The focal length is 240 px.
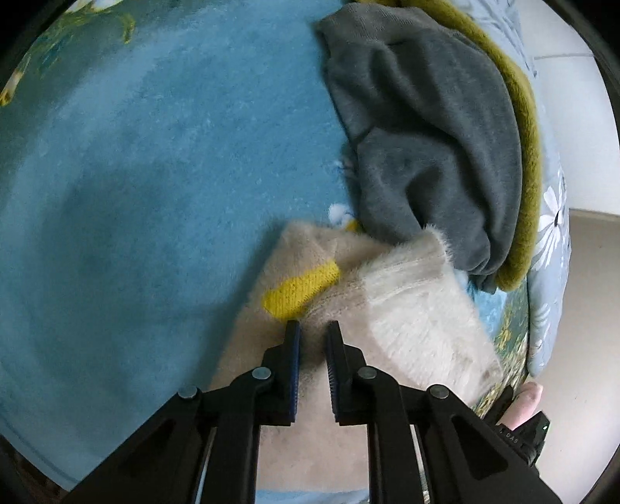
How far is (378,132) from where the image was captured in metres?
0.143

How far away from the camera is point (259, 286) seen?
12.1 centimetres

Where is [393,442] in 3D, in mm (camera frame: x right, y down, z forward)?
(21, 45, 44)

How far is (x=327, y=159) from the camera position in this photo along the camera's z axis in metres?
0.134

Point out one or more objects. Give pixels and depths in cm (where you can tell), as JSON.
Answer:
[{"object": "blanket", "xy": [147, 163], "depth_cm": 9.3}, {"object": "beige sweater", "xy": [313, 401]}, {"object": "grey garment", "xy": [426, 136]}]

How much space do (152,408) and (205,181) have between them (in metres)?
0.140

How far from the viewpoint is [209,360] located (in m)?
0.118

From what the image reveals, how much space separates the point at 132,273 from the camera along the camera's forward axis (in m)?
0.097

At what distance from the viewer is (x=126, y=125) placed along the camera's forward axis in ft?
0.272

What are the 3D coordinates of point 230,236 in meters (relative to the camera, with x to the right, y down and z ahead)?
(-0.040, -0.013, 0.116)

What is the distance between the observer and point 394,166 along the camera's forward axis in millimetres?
147

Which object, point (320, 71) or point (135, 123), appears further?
point (320, 71)

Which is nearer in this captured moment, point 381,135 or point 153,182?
point 153,182

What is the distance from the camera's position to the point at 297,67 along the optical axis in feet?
0.384

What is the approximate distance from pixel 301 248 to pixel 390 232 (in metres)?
0.067

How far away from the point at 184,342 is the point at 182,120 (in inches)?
4.74

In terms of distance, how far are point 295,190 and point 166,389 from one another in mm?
140

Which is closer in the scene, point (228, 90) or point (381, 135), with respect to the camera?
point (228, 90)
